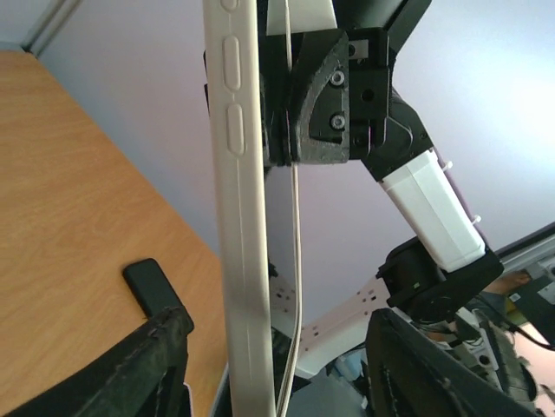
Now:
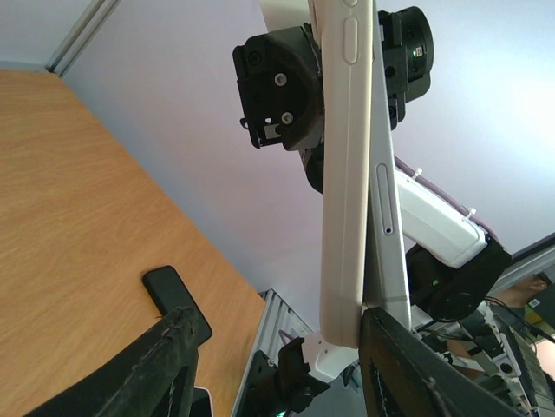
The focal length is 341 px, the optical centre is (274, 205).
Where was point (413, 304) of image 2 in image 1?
[393, 306]
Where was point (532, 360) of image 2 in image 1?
[509, 353]
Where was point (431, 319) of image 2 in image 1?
[411, 320]
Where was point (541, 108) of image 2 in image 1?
[532, 105]
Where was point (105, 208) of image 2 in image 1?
[84, 198]
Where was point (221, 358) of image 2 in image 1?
[203, 351]
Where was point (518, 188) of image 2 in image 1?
[505, 185]
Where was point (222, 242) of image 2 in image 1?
[207, 232]
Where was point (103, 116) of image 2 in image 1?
[84, 101]
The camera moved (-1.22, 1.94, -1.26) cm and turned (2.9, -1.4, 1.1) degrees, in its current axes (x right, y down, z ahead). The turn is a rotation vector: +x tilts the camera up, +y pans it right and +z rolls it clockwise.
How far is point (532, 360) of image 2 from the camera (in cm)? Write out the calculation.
In image 1: (509, 353)
Lens distortion: small
Without the rotation = (509, 353) rotated by (-2.9, 1.4, -1.1) degrees = (530, 372)
Disparity in y = 372 − 360 = 12 px
Pixels from centre = 372 − 205 = 167 px
Depth = (focal length × move down − pixels from centre × move ahead) / disparity = (341 × 1.94 − 167 × (-1.26)) / 12 = (661.54 − (-210.42)) / 12 = 871.96 / 12 = 72.7 cm
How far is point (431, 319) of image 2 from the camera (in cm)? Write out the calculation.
In image 1: (411, 320)
Lens distortion: small
Without the rotation = (411, 320) rotated by (-2.9, 1.4, -1.1) degrees = (426, 338)
Disparity in y = 338 − 319 = 19 px
Pixels from centre = 338 − 205 = 133 px
Depth = (focal length × move down − pixels from centre × move ahead) / disparity = (341 × 1.94 − 133 × (-1.26)) / 19 = (661.54 − (-167.58)) / 19 = 829.12 / 19 = 43.6 cm
